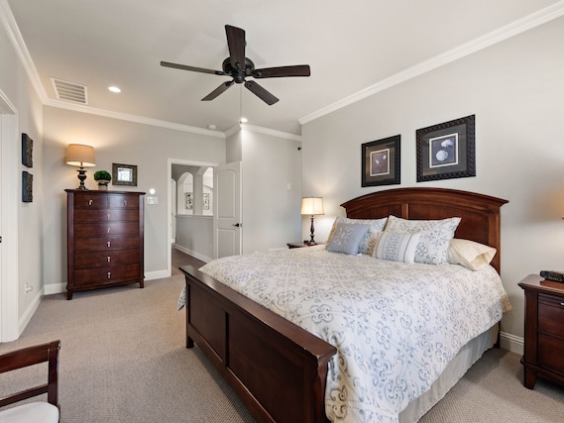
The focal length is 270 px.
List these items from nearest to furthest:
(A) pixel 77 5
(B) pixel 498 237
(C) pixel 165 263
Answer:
(A) pixel 77 5, (B) pixel 498 237, (C) pixel 165 263

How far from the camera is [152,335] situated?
2.56m

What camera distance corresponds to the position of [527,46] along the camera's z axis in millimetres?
2283

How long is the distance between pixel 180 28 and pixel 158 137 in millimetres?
2685

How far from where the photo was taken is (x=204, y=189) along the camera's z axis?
6899 mm

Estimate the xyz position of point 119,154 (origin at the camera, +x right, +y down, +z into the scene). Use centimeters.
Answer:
(-264, -93, 429)

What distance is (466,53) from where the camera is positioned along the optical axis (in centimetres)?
260

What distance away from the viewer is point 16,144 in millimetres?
2465

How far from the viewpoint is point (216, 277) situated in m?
2.07

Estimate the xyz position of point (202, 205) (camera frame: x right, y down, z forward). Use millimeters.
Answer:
(-2030, -154, 6797)

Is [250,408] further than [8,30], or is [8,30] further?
[8,30]

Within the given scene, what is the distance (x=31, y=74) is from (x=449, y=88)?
4.51 m

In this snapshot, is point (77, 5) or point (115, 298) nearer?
point (77, 5)

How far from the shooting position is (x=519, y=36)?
232cm

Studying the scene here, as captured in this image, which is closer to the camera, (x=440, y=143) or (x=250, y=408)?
(x=250, y=408)

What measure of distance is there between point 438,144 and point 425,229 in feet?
3.17

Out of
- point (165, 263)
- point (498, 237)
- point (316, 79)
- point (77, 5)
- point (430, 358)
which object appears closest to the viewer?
point (430, 358)

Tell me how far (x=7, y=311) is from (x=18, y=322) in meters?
0.18

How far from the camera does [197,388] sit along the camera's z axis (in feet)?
5.96

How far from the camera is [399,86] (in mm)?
3137

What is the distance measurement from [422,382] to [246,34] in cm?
283

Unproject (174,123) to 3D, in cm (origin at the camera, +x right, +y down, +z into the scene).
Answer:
(-192, -157, 474)

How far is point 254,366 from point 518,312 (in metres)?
2.36
